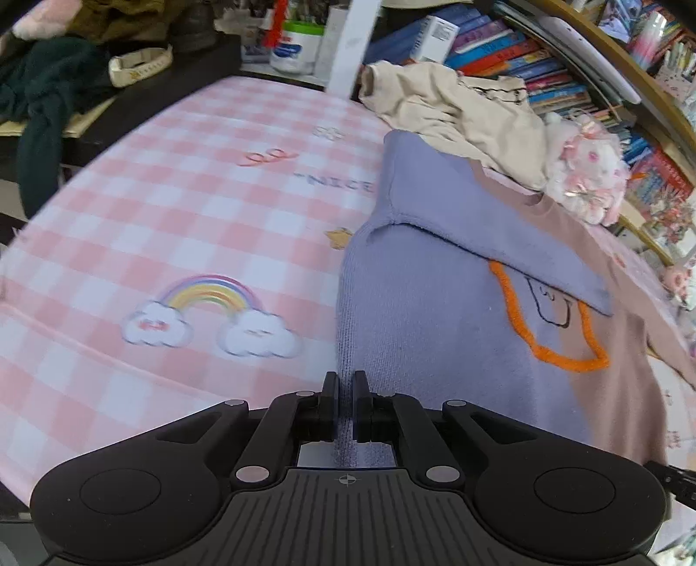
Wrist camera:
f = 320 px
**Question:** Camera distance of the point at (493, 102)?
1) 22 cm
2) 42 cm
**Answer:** 2

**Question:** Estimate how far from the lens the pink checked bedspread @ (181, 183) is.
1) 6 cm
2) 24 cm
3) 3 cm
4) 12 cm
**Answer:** 2

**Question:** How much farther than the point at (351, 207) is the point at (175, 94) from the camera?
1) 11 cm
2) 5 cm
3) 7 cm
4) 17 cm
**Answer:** 2

